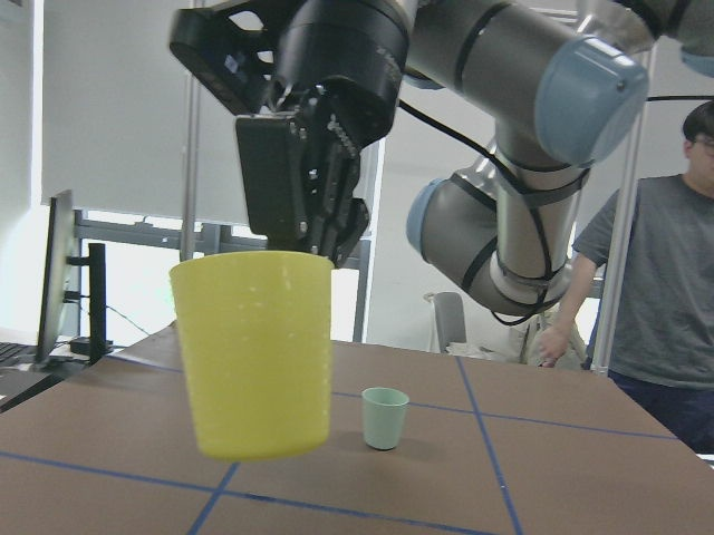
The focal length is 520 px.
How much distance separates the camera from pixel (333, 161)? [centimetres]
I'd estimate 25.1 cm.

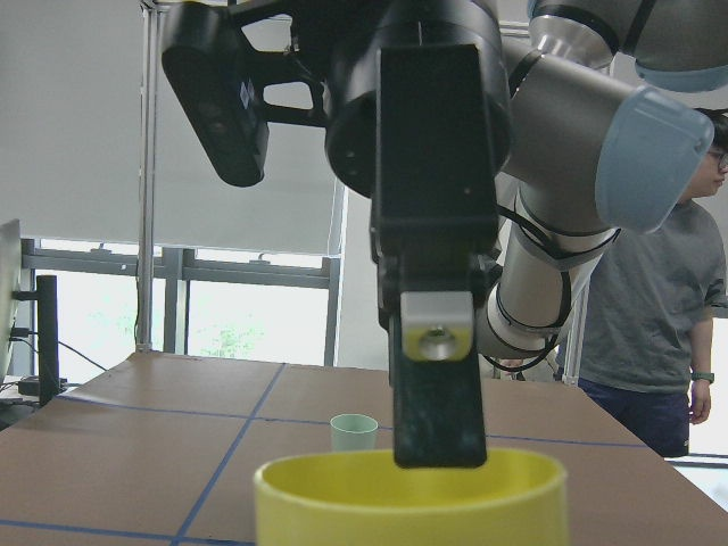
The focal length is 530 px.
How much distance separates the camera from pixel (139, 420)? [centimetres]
I'd estimate 100.1 cm.

